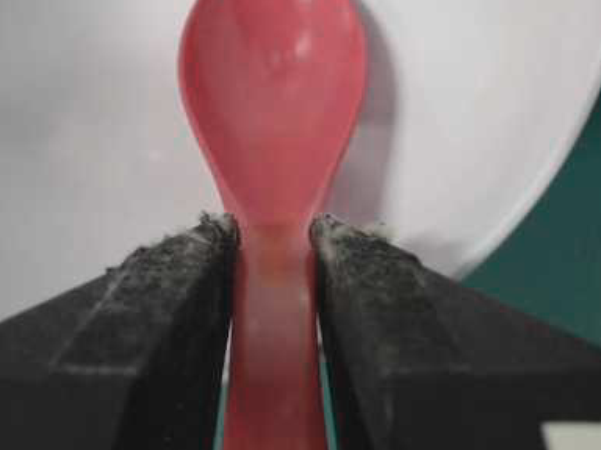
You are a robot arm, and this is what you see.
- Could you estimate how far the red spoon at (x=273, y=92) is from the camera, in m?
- From the lens, the red spoon at (x=273, y=92) is about 0.195 meters away.
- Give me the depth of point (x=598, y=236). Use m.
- From the viewpoint of this photo, point (x=598, y=236) is 0.233 meters away.
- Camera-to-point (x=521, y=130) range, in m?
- The camera sees point (x=521, y=130) at a depth of 0.177 meters.
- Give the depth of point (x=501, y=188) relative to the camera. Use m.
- From the lens, point (x=501, y=188) is about 0.173 meters away.
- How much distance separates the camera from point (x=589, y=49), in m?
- The estimated depth of point (x=589, y=49) from the camera is 0.168 meters.
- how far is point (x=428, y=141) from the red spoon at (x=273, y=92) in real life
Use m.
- The distance from the red spoon at (x=273, y=92) to point (x=428, y=141) is 0.032 meters.
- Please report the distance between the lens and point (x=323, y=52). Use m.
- From the viewpoint of this photo, point (x=323, y=52) is 0.199 meters away.
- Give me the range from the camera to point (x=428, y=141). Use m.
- Seen from the camera, point (x=428, y=141) lies at a depth of 0.199 meters.
